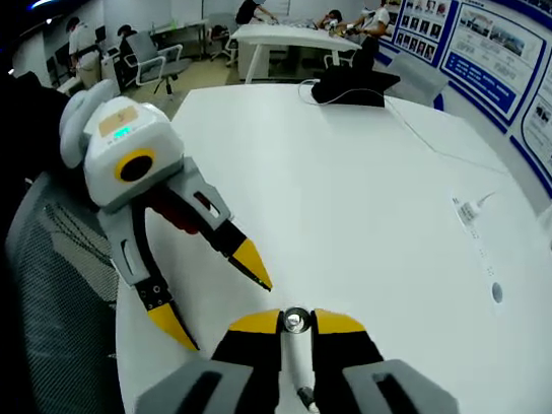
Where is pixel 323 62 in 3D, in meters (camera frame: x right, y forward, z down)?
(0.434, 1.758, -1.458)

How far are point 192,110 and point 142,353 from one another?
506 millimetres

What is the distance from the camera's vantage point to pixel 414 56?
6.269ft

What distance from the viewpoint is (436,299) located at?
0.691ft

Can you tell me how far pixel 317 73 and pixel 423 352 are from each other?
2.393 m

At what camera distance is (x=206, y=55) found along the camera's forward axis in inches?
120.36

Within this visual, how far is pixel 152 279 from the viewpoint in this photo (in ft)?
0.450

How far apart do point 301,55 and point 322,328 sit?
2998 mm

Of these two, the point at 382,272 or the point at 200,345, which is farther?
the point at 382,272

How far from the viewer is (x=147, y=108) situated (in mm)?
119

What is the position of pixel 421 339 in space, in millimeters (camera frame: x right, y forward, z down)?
(175, 181, 166)

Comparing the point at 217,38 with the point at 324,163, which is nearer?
the point at 324,163

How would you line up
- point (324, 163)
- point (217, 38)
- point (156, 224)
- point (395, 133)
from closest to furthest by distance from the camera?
point (156, 224) < point (324, 163) < point (395, 133) < point (217, 38)

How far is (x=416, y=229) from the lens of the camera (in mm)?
280

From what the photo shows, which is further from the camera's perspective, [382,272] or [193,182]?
[382,272]

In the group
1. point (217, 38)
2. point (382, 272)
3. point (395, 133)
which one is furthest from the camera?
point (217, 38)

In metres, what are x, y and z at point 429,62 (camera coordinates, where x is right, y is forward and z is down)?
(1.846, 1.681, -1.842)

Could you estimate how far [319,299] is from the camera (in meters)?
0.221

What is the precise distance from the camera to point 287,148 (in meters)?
0.377

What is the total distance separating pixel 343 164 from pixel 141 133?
32.3 centimetres

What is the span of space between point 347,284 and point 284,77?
2.628 metres

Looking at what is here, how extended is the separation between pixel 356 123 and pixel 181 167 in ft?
1.408

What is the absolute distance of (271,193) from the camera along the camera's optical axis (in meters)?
0.312
